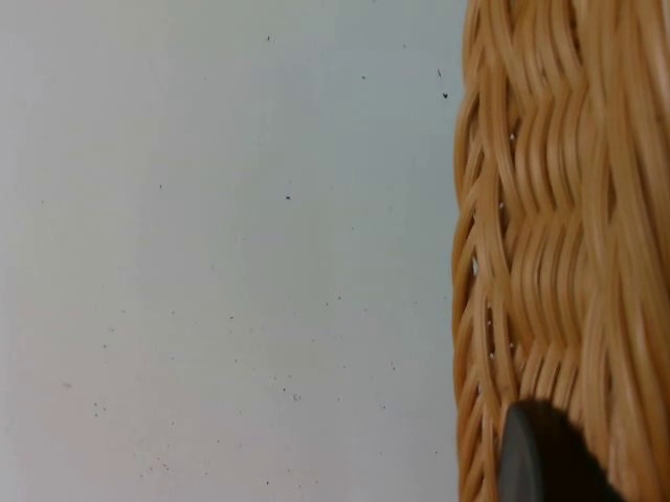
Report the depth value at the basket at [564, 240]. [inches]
Approx. 4.3 in
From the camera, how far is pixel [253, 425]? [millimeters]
Approx. 255 mm
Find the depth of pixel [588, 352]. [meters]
Approx. 0.098 m
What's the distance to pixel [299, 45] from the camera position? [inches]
Approx. 10.8 in
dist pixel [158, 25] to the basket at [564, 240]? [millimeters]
Approx. 197 mm
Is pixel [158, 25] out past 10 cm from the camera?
Yes
